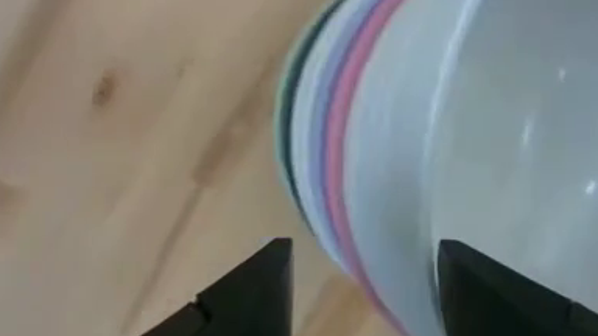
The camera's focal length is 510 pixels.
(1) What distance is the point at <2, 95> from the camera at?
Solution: Somewhere near 26cm.
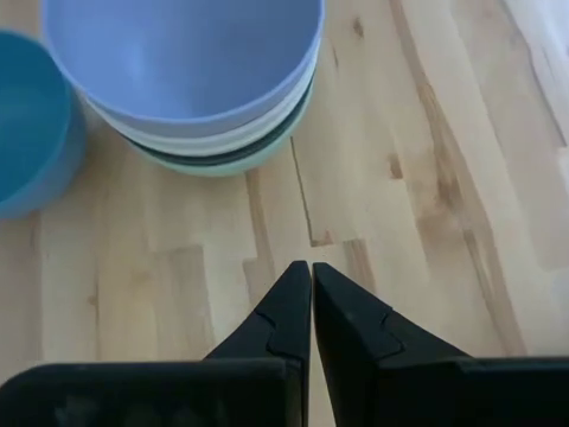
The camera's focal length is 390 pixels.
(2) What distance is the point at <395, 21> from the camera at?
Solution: Somewhere near 36cm.
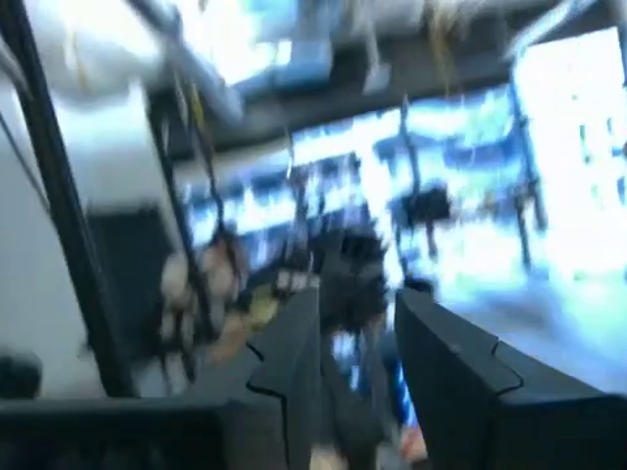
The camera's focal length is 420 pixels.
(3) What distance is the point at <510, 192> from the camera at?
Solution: Somewhere near 412cm.
